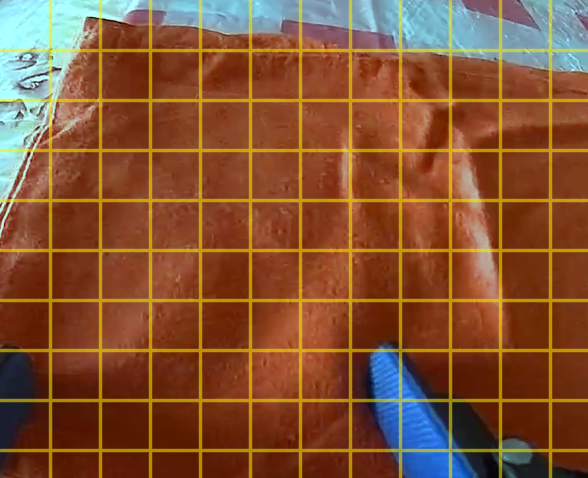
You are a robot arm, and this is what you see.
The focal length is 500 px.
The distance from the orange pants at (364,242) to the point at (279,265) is 3cm.
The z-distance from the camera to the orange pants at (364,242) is 14cm.
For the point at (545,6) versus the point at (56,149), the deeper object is the point at (545,6).
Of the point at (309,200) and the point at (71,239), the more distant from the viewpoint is the point at (309,200).
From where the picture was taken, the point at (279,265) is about 14cm away.
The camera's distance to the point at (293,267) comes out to 14cm.
